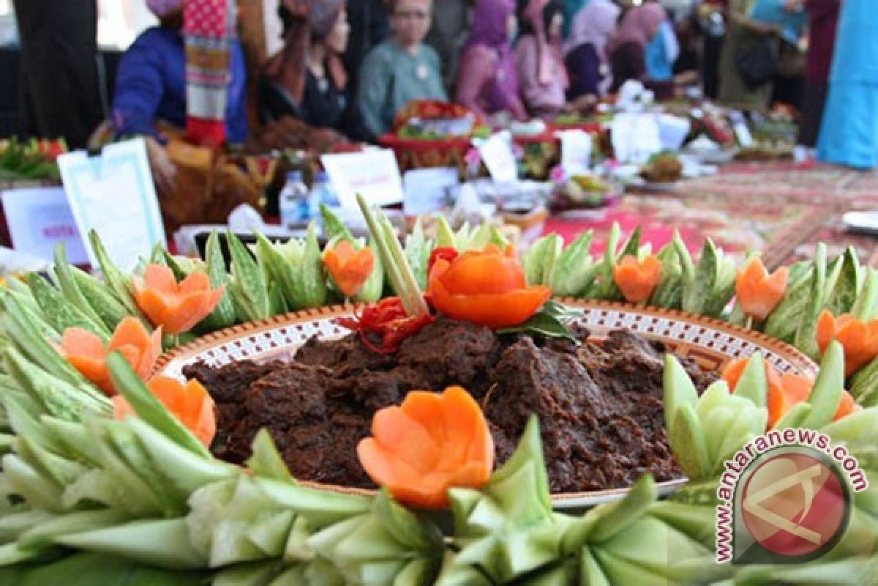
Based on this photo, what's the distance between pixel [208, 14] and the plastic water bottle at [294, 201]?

The direct distance between pixel [208, 14] and the plastic water bottle at [294, 201] works out to 0.93 m.

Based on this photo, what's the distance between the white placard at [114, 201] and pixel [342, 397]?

The direct distance between the white placard at [114, 201] and pixel [342, 397] works out to 1.32 m.

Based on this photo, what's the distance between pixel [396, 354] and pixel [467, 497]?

The direct distance between pixel [396, 354] and pixel [467, 497] works out to 0.42 m.

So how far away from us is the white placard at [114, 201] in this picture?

The z-distance from the camera to the white placard at [114, 201] is 2.86 m.

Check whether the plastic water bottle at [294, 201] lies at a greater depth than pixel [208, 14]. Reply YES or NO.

NO

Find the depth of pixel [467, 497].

The camera is separated from pixel [467, 497] by 1.40 m.

